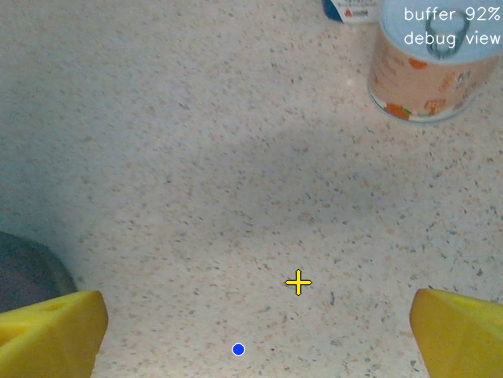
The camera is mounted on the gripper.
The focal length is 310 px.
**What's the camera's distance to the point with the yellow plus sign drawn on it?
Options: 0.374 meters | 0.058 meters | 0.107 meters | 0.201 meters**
0.201 meters

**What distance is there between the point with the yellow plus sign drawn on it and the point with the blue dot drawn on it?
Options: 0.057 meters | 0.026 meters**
0.057 meters

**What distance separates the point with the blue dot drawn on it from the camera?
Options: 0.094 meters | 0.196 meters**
0.196 meters

